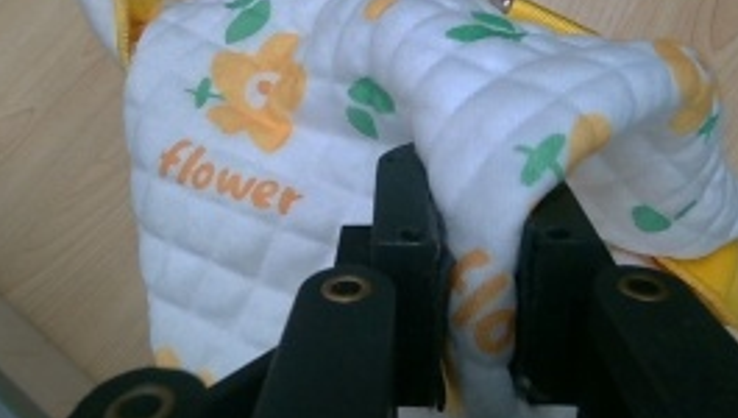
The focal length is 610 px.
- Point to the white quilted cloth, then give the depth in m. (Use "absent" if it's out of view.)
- (x=282, y=118), 0.13m
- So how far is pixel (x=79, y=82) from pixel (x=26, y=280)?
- 0.10m
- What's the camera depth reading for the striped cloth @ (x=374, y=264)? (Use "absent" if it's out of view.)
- absent
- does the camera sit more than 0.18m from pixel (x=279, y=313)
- no
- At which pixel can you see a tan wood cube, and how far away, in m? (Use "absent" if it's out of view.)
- absent
